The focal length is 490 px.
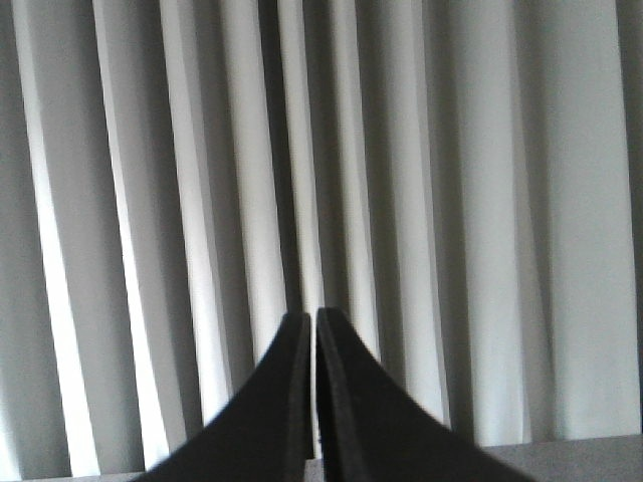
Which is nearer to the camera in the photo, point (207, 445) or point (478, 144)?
point (207, 445)

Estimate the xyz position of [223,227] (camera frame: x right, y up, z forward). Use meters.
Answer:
(-0.153, -0.013, 0.766)

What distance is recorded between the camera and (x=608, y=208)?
710mm

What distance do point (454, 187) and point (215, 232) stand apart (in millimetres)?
369

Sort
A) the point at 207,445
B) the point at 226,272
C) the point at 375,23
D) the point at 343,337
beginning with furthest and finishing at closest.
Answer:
the point at 226,272 → the point at 375,23 → the point at 343,337 → the point at 207,445

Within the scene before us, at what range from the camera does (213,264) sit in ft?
2.445

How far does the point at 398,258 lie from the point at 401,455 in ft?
2.251

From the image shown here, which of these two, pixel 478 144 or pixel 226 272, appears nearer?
pixel 478 144

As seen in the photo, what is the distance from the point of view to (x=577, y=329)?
747mm

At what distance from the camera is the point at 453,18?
69.8 centimetres

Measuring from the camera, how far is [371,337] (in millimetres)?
742

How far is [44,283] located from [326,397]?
820mm

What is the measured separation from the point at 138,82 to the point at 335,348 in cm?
73.8

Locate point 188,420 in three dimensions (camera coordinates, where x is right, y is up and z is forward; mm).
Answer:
(-214, -323, 795)

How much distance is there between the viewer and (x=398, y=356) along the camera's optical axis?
774 mm

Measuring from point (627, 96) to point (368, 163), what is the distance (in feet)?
1.216

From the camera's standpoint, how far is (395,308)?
0.763 meters

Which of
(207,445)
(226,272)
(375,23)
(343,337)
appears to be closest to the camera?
(207,445)

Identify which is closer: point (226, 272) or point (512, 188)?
point (512, 188)

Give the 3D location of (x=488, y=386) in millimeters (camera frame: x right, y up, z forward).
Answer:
(252, -252, 748)

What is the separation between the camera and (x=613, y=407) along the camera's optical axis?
752mm

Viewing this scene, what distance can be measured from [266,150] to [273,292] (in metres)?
0.217

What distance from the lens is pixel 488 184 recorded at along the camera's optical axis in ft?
2.339
